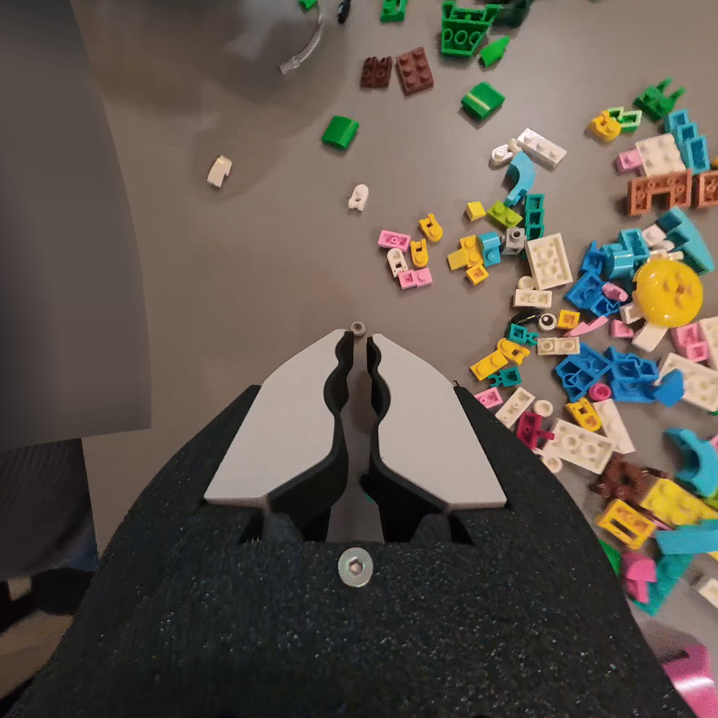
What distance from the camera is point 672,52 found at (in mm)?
153

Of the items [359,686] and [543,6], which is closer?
[359,686]

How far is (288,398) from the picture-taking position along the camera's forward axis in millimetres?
89

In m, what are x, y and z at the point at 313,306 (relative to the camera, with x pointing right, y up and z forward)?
(-0.026, 0.029, 0.169)

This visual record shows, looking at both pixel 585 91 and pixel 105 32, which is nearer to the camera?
pixel 585 91

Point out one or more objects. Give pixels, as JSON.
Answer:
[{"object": "small grey round stud", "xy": [357, 327]}]

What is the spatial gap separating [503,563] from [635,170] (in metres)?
0.197

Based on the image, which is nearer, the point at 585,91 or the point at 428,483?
the point at 428,483

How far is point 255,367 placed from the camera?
6.70 inches

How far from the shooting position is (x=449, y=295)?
15.7 cm

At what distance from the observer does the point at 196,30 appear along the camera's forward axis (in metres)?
0.206

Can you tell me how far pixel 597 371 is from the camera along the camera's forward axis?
13.8cm

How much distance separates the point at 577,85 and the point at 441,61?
0.243 ft

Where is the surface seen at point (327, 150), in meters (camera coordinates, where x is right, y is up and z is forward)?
(-0.019, 0.124, 0.179)

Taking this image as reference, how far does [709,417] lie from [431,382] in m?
0.136

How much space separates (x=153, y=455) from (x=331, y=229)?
0.165 meters

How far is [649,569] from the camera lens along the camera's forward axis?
12.1 cm

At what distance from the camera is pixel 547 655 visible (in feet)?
0.134
